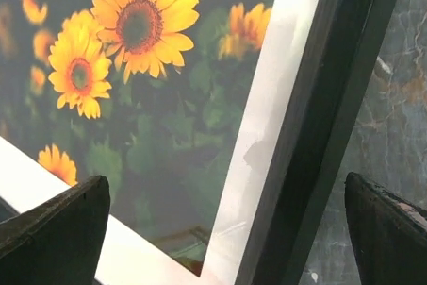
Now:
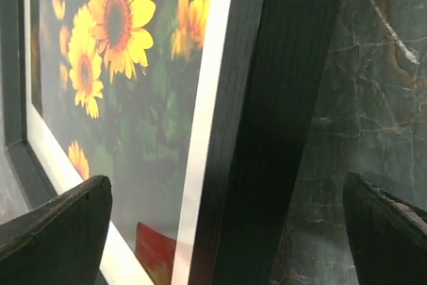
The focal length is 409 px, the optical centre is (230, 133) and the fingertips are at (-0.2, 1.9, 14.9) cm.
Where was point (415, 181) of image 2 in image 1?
[389, 165]
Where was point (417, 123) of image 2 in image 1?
[390, 119]
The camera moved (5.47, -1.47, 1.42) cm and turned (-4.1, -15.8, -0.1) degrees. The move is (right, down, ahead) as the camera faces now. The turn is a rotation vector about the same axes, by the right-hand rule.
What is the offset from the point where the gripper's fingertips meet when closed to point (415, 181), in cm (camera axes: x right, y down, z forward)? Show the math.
Match in image 1: (389, 165)
Lens distortion: small
With the camera's turn undone = (389, 165) rotated by (4.1, 15.8, 0.1) degrees = (538, 139)
Shift in x = 538 − 415 = 123 px
Pixels from centre = 538 − 230 = 308 px
Depth = (focal length × move right − pixels from centre × move ahead) ÷ shift = (409 × 5.47 − 308 × 1.42) ÷ 123 = (2237.23 − 437.36) ÷ 123 = 1799.87 ÷ 123 = 14.6 cm
Right of the camera = (x − centre x) × depth ÷ focal length = (415 − 230) × 14.6 ÷ 409 = 6.6 cm
Down from the camera = (y − centre y) × depth ÷ focal length = (181 − 133) × 14.6 ÷ 409 = 1.7 cm
From the fingertips = (right, down, depth) − fingertips = (6.6, 1.7, 14.6) − (-0.2, 1.9, 14.9) = (6.8, -0.2, -0.3) cm
Would closing now pinch that exact spot? no
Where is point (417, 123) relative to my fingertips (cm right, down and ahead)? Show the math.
Match in image 1: (390, 119)
Lens distortion: small
With the camera's turn undone = (390, 119) rotated by (4.1, 15.8, 0.1) degrees = (542, 85)
Shift in x = 542 − 417 = 125 px
Pixels from centre = 542 − 230 = 312 px
Depth = (focal length × move right − pixels from centre × move ahead) ÷ shift = (409 × 5.47 − 312 × 1.42) ÷ 125 = (2237.23 − 443.04) ÷ 125 = 1794.19 ÷ 125 = 14.4 cm
Right of the camera = (x − centre x) × depth ÷ focal length = (417 − 230) × 14.4 ÷ 409 = 6.6 cm
Down from the camera = (y − centre y) × depth ÷ focal length = (123 − 133) × 14.4 ÷ 409 = -0.4 cm
From the fingertips = (right, down, depth) − fingertips = (6.6, -0.4, 14.4) − (-0.2, 1.9, 14.9) = (6.8, -2.3, -0.5) cm
Would closing now pinch that exact spot? no
